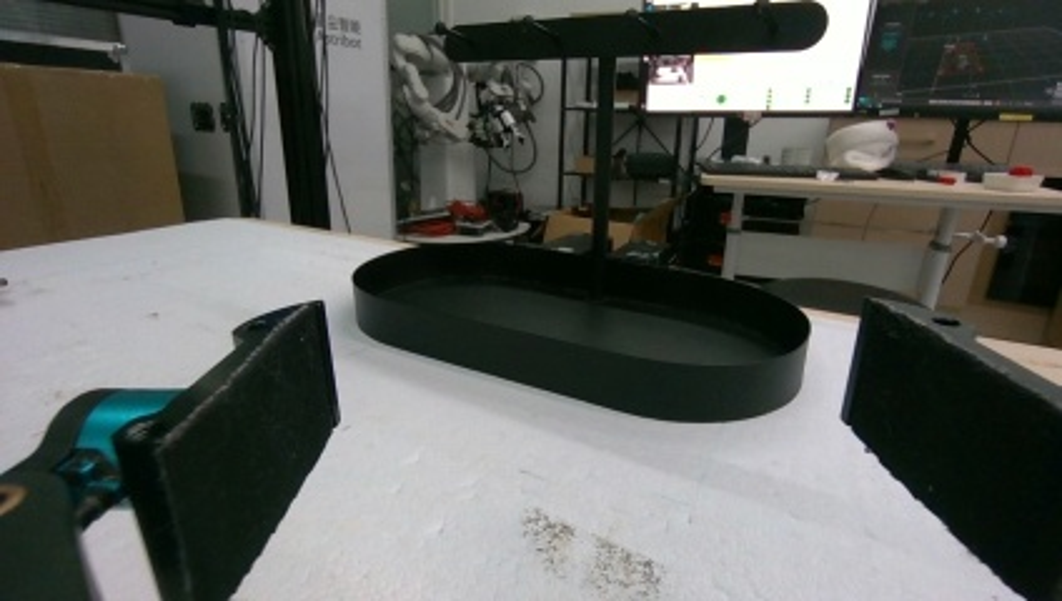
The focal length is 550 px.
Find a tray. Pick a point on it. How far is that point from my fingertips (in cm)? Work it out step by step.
Where the fingertips would meet: pixel (573, 331), depth ≈ 11.2 cm
Tray: pixel (700, 376), depth ≈ 24.6 cm
Forward = object depth − fingertip depth = 24.6 − 11.2 = 13.4 cm
Right of the fingertips ≈ 6.8 cm
Down from the fingertips ≈ 2.8 cm
Total distance = √(forward² + right² + down²) = √(13.4² + 6.8² + 2.8²) = 15.3 cm
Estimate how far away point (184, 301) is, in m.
0.400
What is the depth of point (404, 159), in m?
3.143
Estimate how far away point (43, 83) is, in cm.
145.7
